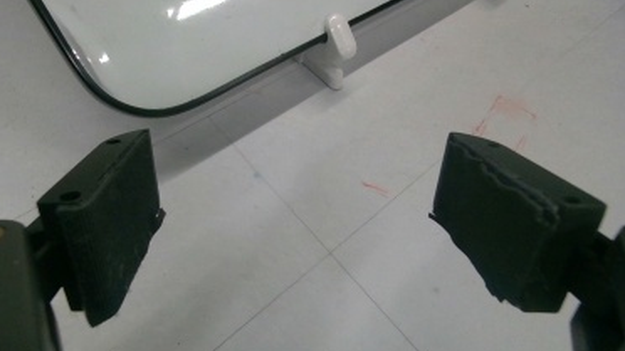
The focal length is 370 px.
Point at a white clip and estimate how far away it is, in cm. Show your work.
Position in the image: (323, 59)
Endpoints: (319, 76), (350, 26)
Apparent size = √((350 − 319)² + (76 − 26)²) = 59 px
Physical size ≈ 3.2 cm
Depth = focal length × physical size ÷ apparent size = 370 × 3.2 ÷ 59 = 20.1 cm
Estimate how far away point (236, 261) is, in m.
0.153
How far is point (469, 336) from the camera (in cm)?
14.8
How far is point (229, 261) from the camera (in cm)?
15.2
